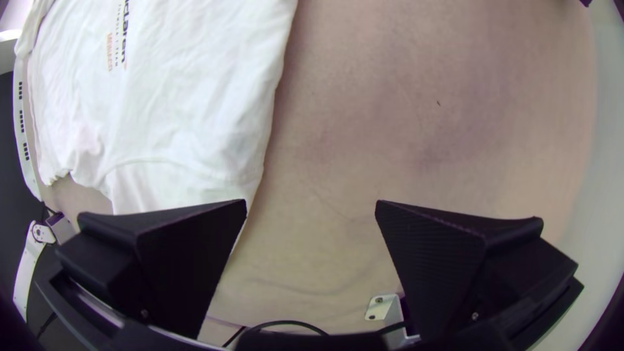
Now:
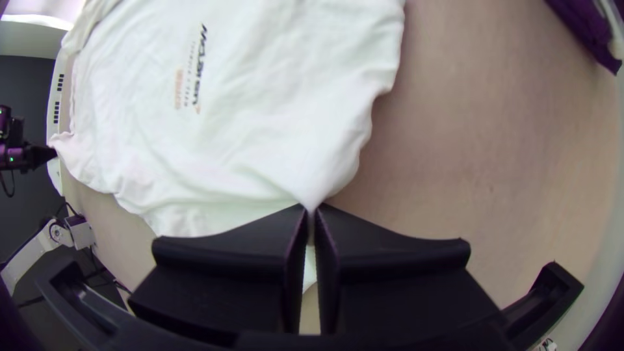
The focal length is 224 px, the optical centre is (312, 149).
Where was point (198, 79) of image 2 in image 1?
[124, 37]
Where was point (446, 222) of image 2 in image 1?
[382, 142]
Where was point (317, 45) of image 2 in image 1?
out of view
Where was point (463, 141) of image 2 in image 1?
[390, 48]
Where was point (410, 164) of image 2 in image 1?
[327, 77]
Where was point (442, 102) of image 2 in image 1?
[360, 8]
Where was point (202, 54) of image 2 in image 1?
[126, 13]
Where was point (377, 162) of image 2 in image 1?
[289, 79]
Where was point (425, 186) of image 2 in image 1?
[349, 100]
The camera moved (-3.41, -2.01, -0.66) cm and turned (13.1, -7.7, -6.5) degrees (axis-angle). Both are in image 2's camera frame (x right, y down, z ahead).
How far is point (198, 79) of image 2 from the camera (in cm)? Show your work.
Same point in image 1: (124, 37)
Lens distortion: too large to triangulate
Depth ~ 16.6 cm
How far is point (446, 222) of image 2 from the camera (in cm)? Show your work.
Same point in image 1: (382, 142)
Lens distortion: too large to triangulate
Depth ~ 12.9 cm
